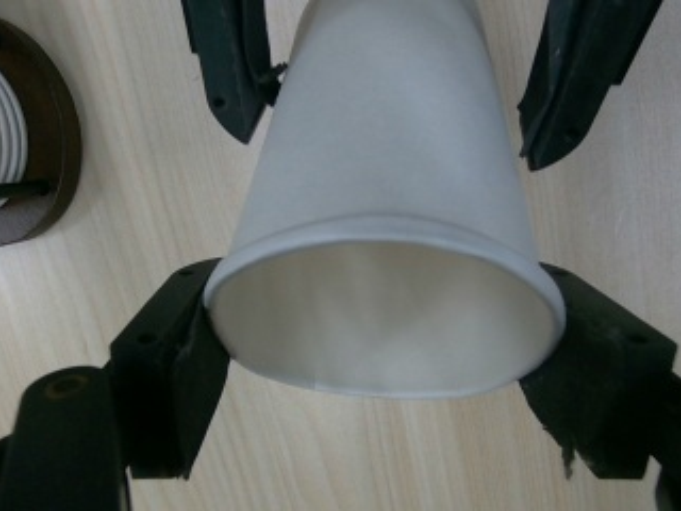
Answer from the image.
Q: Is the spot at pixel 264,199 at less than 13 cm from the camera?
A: Yep.
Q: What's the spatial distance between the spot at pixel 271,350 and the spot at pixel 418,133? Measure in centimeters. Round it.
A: 5
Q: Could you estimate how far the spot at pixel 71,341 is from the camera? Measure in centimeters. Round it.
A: 24
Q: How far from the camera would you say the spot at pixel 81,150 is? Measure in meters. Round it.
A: 0.21
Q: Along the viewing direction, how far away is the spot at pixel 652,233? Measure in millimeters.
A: 175
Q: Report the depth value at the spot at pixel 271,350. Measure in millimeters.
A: 86
